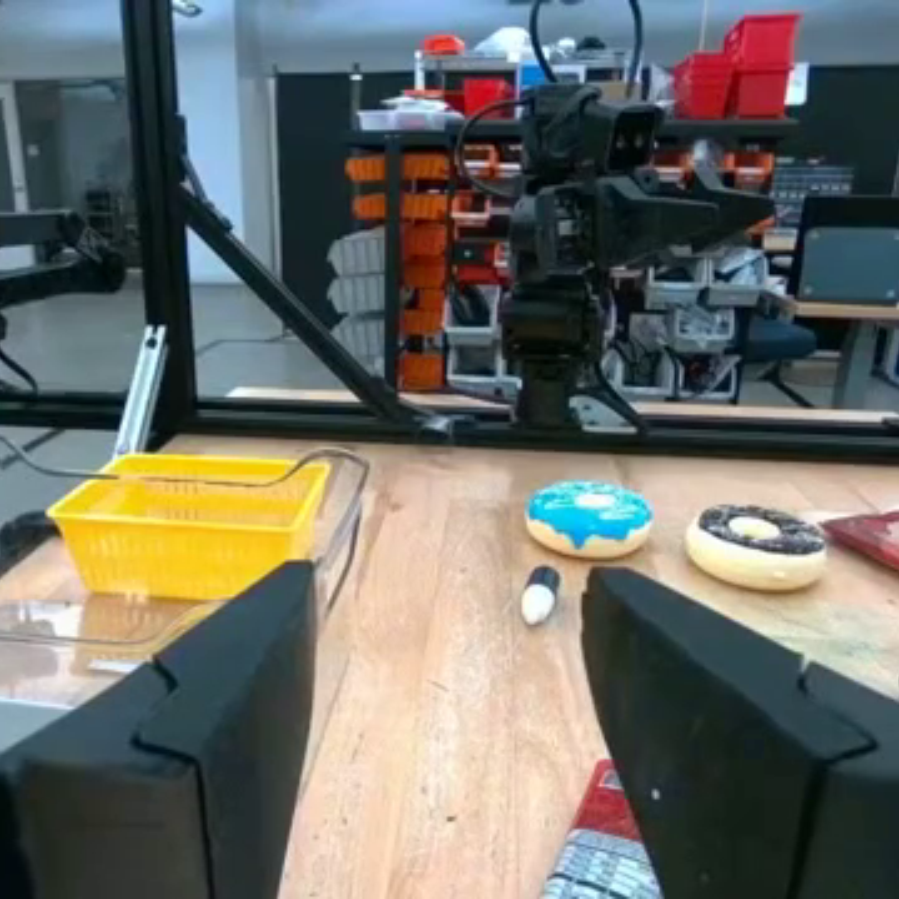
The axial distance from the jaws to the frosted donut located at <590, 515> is 39.2 cm.
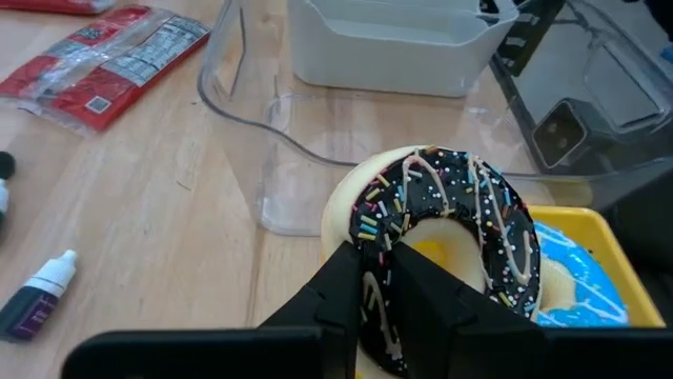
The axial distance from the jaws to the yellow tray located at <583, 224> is 8.2 cm.
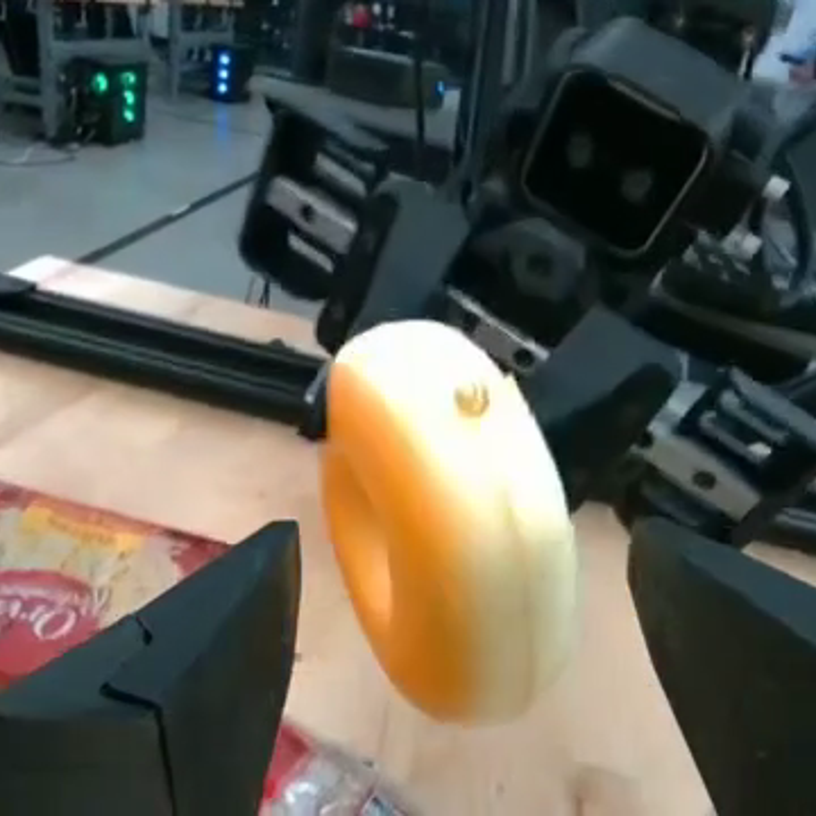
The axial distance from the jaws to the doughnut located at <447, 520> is 0.5 cm.
